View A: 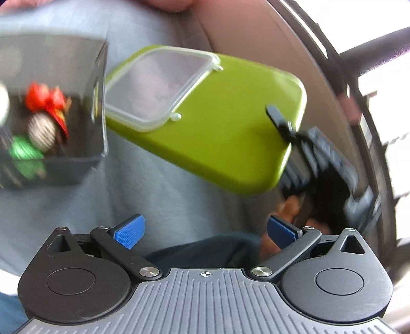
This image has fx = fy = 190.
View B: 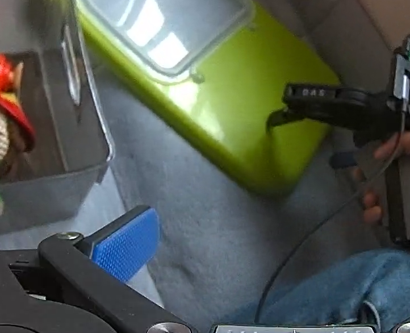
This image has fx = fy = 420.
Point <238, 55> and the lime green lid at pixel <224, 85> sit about 5.6cm from each other.
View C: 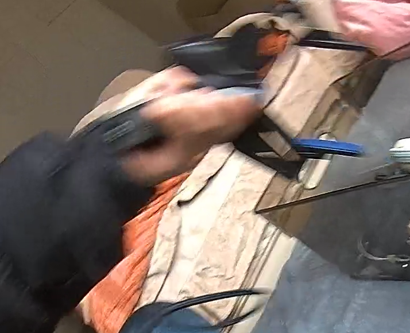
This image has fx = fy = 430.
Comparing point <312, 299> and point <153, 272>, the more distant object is point <153, 272>.
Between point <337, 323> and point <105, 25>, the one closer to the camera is point <337, 323>.
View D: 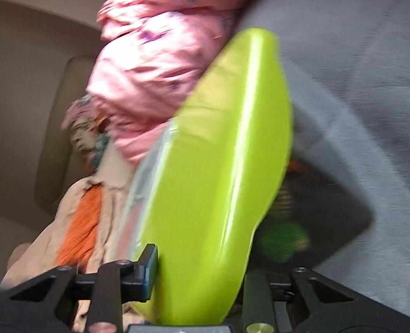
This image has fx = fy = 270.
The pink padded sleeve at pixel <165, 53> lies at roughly 62.4cm from the camera.
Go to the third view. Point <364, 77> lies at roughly 48.1cm from the camera.
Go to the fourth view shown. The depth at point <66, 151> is 216.6cm.
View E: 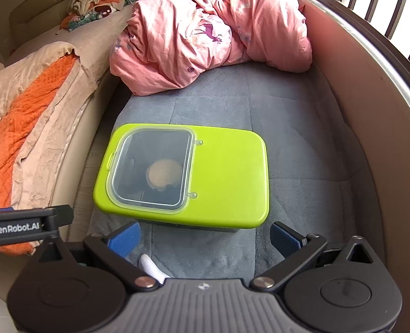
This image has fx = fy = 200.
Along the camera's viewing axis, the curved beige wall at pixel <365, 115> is 46.2cm out.
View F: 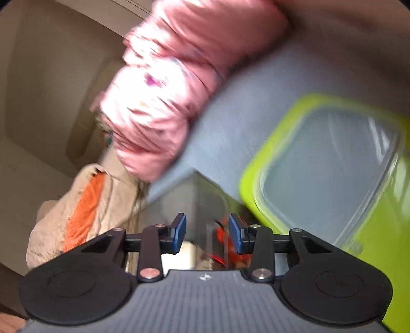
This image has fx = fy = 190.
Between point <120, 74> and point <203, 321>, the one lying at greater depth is point <120, 74>.
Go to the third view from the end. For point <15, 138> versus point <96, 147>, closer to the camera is point <96, 147>.
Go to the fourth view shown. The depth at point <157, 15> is 67.2cm.
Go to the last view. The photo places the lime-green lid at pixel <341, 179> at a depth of 19.2cm.
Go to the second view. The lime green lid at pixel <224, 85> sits 49.5cm from the camera.
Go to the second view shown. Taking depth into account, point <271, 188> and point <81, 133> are 22.3cm apart.
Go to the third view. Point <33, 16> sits 349.4cm from the camera.
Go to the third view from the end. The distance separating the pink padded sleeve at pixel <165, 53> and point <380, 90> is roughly 52.8cm.
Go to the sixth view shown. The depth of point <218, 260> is 18.3cm.
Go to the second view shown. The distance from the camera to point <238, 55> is 52.4cm.
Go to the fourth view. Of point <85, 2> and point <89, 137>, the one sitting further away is point <89, 137>.
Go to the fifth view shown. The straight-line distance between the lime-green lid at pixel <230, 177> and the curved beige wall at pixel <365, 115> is 49.4cm.
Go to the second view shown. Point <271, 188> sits 46.9cm from the camera.
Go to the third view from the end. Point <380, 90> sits 22.5cm from the camera.
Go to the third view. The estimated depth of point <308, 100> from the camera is 110.9cm.
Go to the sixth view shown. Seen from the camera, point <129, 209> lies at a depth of 96.7cm.
